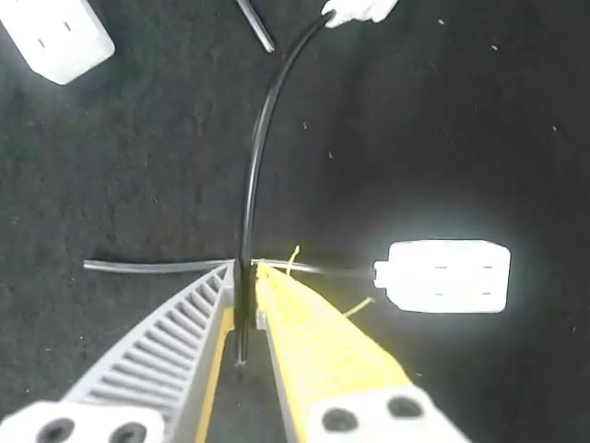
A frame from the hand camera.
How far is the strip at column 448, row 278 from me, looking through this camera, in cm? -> The camera is 17.6 cm from the strip at column 448, row 278.
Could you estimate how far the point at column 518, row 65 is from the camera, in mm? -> Somewhere near 187 mm.
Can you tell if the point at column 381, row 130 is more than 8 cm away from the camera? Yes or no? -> yes
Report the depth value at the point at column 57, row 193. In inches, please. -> The camera is 7.3 in from the point at column 57, row 193.
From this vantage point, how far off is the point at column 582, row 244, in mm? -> Roughly 198 mm from the viewpoint.
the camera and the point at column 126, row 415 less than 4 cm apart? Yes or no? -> no
